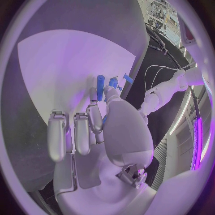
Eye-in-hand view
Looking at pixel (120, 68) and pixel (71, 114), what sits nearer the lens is pixel (71, 114).
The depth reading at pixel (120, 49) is 0.135m.
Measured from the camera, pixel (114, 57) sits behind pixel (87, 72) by 0.037m.
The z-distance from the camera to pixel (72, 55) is 0.062m.
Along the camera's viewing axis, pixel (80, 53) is 0.071m out.
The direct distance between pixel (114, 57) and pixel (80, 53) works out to 0.097m.
